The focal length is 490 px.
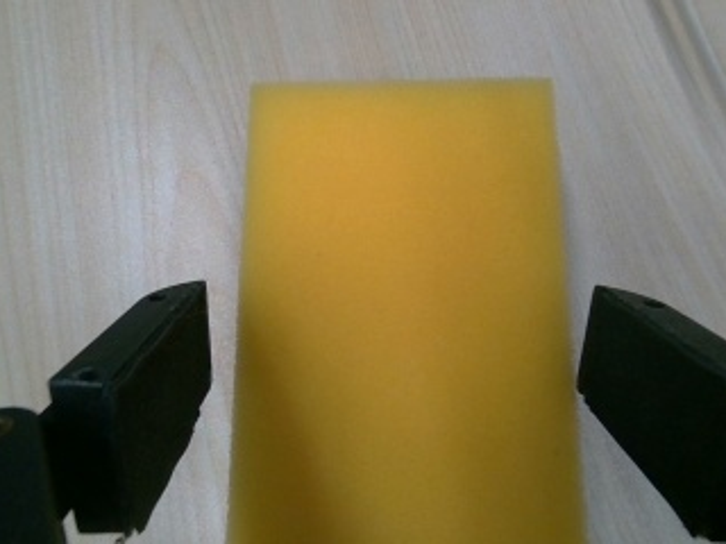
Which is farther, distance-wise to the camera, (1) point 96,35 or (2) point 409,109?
(1) point 96,35

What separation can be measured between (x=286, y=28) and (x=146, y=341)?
119mm

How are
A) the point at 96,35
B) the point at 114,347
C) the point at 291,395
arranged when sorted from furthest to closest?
the point at 96,35
the point at 291,395
the point at 114,347

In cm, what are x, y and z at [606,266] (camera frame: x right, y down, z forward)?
(6.7, -0.2, 13.7)

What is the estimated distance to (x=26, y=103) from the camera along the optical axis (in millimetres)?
150

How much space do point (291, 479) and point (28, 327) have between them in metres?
0.101

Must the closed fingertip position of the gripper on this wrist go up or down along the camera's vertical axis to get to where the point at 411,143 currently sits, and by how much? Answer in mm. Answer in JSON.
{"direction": "up", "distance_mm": 36}

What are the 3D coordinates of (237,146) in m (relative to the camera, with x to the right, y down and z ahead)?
(-0.038, -0.038, 0.146)

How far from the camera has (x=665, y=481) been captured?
2.89 inches

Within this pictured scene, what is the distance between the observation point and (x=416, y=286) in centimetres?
10.2

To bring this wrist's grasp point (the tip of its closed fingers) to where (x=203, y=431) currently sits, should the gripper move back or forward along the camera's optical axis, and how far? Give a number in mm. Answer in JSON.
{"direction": "forward", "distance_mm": 19}

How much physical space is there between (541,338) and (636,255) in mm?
64

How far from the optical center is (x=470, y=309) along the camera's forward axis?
101mm

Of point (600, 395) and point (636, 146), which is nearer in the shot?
point (600, 395)

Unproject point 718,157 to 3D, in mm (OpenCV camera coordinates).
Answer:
(100, -32, 142)

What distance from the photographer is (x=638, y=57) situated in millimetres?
149

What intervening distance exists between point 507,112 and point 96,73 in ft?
0.413

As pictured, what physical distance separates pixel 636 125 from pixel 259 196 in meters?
0.111

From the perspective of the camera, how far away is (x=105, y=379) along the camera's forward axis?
62 mm

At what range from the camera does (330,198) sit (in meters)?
0.106

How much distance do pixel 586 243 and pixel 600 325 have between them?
0.184 feet

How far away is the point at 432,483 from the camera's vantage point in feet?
0.310

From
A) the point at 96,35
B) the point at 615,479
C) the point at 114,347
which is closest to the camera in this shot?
the point at 114,347

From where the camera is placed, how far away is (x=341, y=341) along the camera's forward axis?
100 mm

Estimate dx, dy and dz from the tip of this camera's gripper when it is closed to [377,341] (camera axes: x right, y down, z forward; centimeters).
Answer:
(-0.2, 0.5, -1.3)

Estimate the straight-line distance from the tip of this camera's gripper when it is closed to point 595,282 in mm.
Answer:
63
